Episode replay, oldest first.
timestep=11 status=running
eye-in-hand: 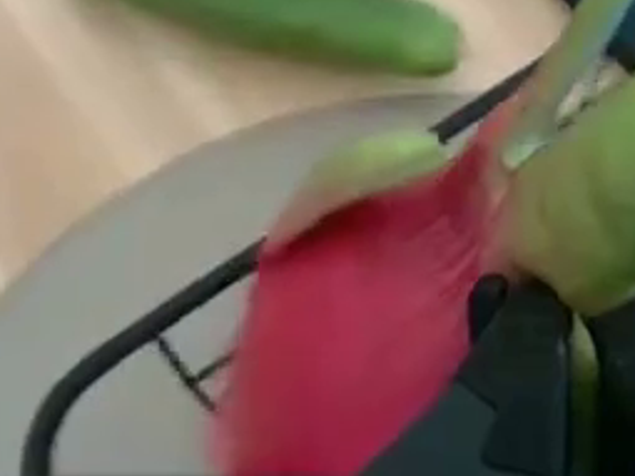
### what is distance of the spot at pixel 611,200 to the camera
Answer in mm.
91

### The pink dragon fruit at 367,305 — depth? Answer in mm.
119

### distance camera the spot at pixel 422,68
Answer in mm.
305

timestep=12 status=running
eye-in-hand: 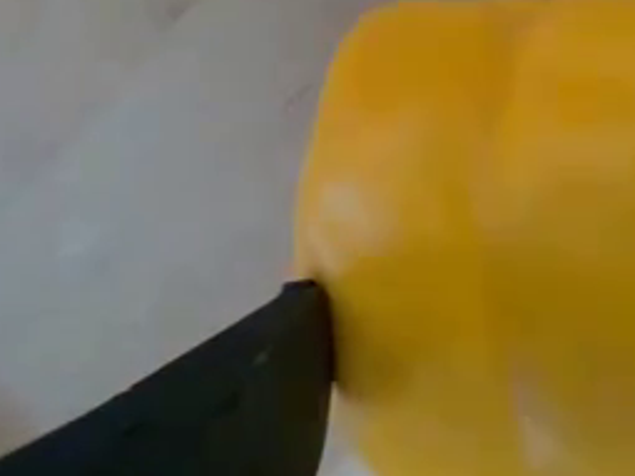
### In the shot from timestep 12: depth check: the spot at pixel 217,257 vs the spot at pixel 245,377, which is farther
spot at pixel 217,257

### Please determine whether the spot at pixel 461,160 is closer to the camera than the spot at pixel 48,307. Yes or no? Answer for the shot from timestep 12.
yes

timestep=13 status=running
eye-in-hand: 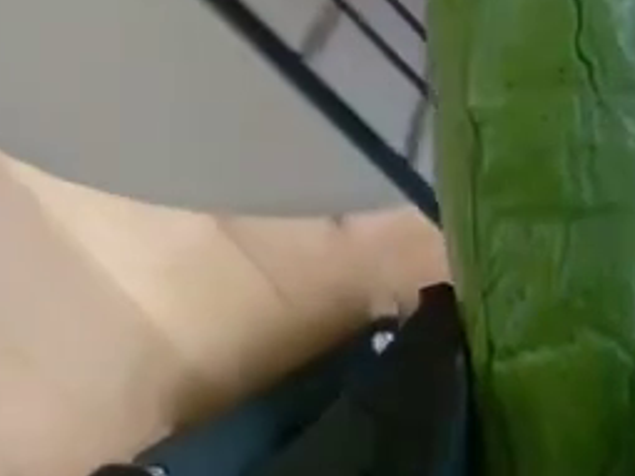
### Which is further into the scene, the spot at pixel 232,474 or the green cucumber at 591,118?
spot at pixel 232,474

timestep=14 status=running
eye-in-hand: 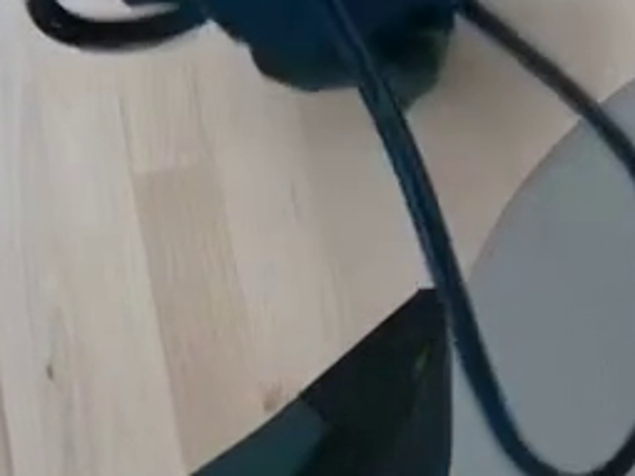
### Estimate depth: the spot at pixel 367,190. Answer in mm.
385

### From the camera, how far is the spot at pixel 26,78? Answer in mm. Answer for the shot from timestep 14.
464

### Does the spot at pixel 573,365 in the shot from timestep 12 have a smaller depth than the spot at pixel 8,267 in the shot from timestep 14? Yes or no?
yes

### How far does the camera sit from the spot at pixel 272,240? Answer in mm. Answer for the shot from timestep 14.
401

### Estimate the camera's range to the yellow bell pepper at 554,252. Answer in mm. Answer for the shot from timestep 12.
89

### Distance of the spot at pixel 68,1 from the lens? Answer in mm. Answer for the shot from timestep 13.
262

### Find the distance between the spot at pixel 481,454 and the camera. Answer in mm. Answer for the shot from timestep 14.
352

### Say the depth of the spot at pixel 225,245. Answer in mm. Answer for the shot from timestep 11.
283

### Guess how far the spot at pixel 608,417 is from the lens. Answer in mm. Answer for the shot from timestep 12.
93

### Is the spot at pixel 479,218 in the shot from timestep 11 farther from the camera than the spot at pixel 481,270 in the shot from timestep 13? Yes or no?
yes

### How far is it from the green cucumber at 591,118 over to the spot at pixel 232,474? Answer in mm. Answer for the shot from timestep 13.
277

